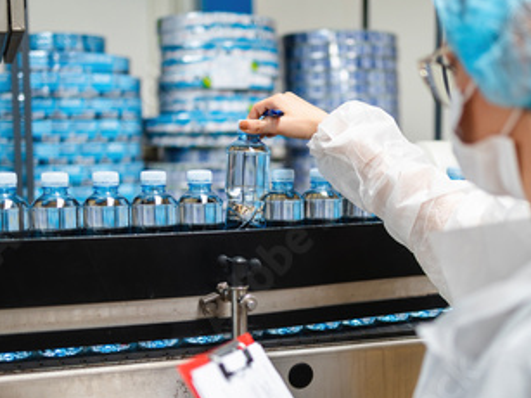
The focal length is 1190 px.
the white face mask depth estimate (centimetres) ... 118.6
